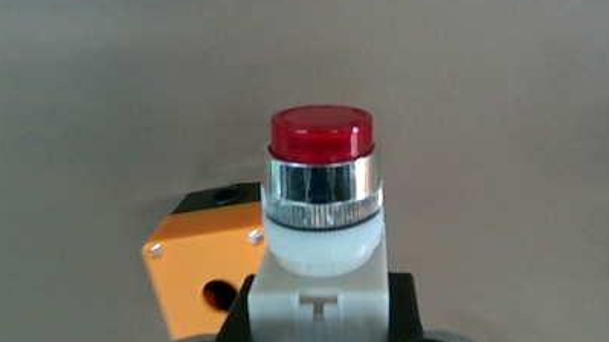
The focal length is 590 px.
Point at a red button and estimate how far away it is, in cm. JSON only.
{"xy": [309, 135], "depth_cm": 13.3}
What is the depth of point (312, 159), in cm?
13.3
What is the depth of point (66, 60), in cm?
36.3
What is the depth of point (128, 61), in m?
0.361
